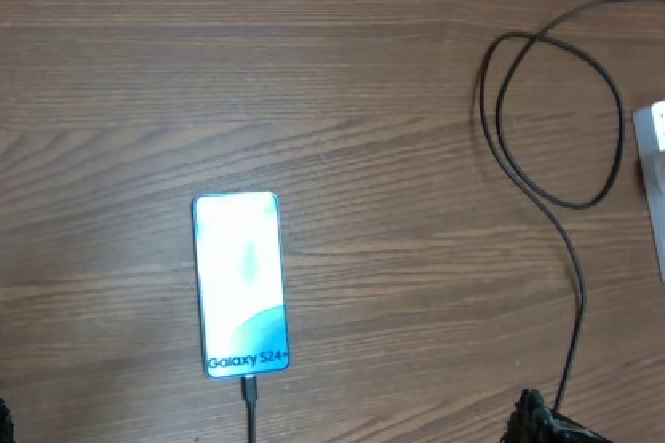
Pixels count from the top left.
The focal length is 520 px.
Operator: Estimate the true distance between the phone at [237, 218] and the socket at [662, 122].
Robot: 50.4 centimetres
Operator: What's the real length of the phone at [237, 218], longest dimension?
Robot: 15.9 centimetres
